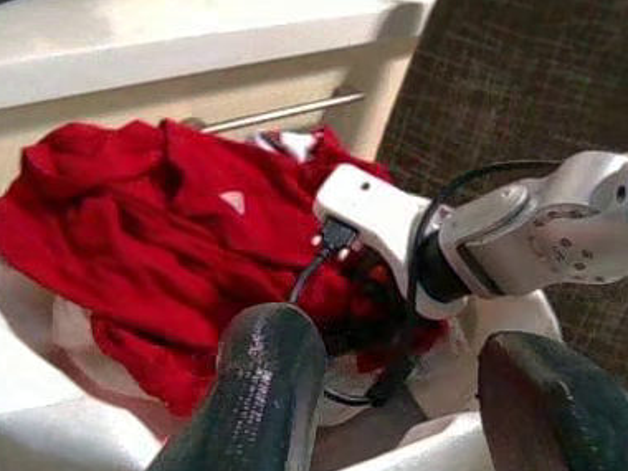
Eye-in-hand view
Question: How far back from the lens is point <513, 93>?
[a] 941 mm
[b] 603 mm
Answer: [b]

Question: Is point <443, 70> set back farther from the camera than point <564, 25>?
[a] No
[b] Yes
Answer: [b]

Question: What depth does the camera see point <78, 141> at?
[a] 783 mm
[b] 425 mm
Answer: [b]

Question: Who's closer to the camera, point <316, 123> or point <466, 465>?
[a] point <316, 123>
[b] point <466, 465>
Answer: [b]

